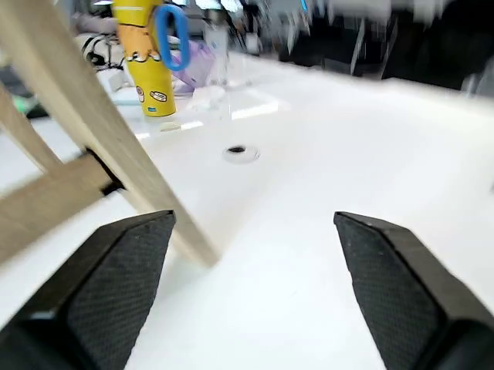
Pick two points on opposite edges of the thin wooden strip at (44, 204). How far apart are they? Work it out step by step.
Physical size ≈ 2.2 cm
Edge pixels: (30, 183), (57, 224)
Size in pixels = √((57 - 30)² + (224 - 183)²) = 49 px
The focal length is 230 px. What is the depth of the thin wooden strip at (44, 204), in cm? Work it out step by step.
Depth = focal length · physical size / size in pixels = 230 · 2.2 / 49 = 10.3 cm
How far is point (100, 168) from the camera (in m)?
0.117
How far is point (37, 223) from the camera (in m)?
0.112
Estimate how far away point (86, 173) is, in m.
0.114
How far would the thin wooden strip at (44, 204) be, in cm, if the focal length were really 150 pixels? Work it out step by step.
Depth = focal length · physical size / size in pixels = 150 · 2.2 / 49 = 6.7 cm
